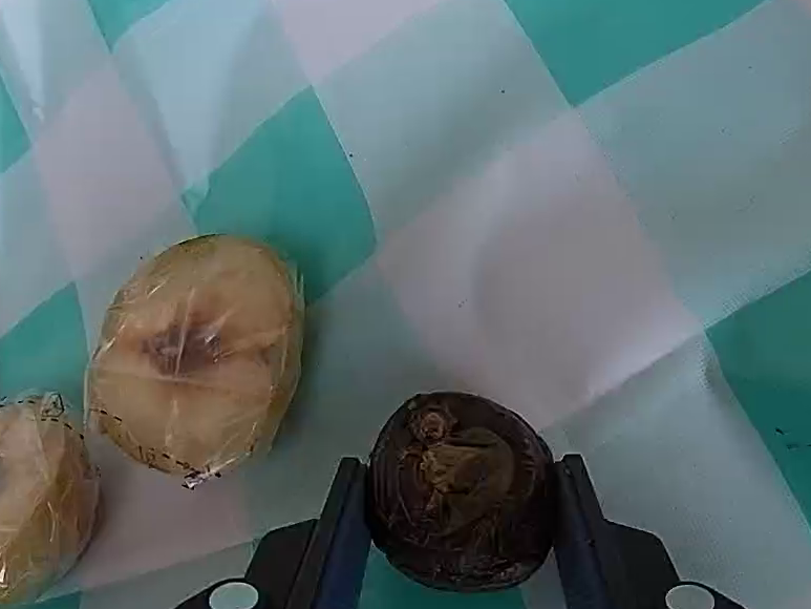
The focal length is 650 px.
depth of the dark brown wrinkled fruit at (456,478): 11 cm
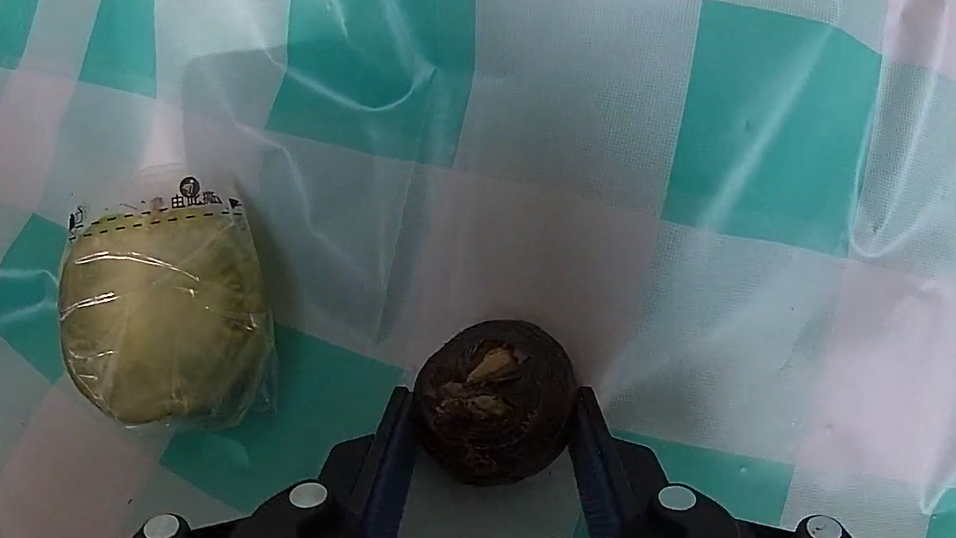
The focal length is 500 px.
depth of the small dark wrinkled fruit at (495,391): 11 cm
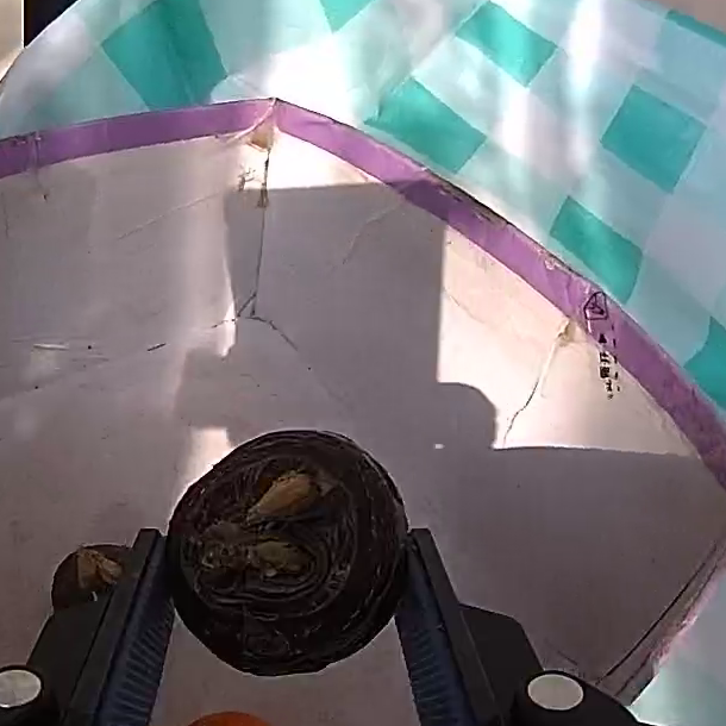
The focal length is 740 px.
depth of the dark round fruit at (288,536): 11 cm
